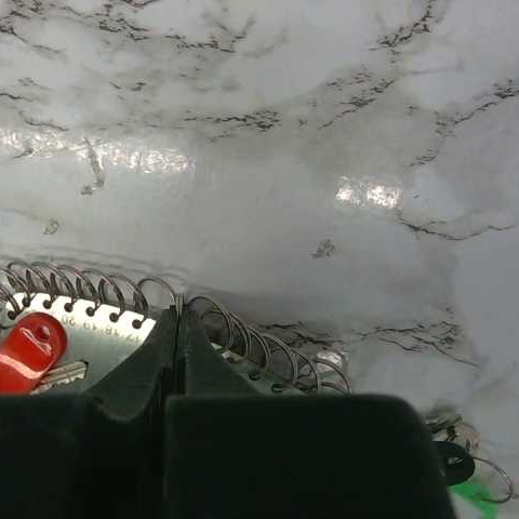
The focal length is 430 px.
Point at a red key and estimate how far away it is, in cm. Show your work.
Position in the image: (34, 346)
Endpoints: (3, 342), (43, 375)
Size in the image = √((43 - 3)² + (375 - 342)²) = 52 px
Real size ≈ 2.1 cm
Depth = focal length × real size / size in the image = 430 × 2.1 / 52 = 17.4 cm
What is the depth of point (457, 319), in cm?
14.3
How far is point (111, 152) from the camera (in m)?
0.154
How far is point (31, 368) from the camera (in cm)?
17.2
